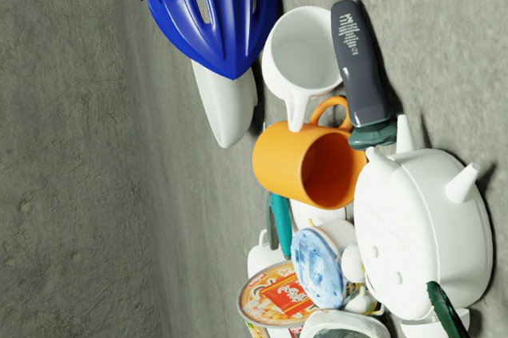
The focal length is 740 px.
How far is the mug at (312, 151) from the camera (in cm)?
72.7
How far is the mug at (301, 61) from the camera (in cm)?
71.0
